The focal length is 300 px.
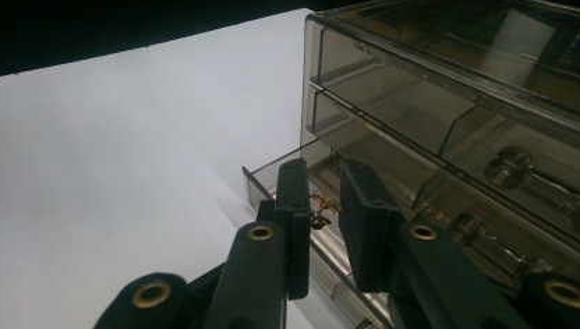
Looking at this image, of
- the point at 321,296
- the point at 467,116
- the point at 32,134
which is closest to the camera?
the point at 467,116

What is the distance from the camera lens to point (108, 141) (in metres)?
0.235

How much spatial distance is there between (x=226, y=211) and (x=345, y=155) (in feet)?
0.265

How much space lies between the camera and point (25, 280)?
15.4cm

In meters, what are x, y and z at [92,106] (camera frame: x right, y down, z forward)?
(-0.177, -0.052, 0.269)

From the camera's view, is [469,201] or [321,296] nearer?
[469,201]

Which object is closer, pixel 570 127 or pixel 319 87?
pixel 570 127

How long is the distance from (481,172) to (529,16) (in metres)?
0.136

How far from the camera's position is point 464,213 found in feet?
0.400

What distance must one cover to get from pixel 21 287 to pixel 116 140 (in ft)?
0.388

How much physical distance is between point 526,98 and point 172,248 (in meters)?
0.172

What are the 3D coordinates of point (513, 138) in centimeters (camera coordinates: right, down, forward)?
(7.2, -0.8, 9.7)

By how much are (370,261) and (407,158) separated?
0.237 ft

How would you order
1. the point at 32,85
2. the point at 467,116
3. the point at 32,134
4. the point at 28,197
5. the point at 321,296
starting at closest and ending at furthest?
the point at 467,116
the point at 321,296
the point at 28,197
the point at 32,134
the point at 32,85

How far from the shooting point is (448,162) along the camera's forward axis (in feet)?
0.391

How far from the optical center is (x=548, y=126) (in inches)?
3.45

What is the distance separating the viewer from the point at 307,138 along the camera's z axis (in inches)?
7.46

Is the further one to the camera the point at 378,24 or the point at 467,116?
the point at 378,24

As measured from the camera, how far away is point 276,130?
25.1 centimetres

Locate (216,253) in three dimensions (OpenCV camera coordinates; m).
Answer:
(-0.041, 0.049, 0.167)

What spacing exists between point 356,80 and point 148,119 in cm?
19.2

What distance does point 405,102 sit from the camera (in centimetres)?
12.5

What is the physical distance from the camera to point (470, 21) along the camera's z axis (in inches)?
7.33
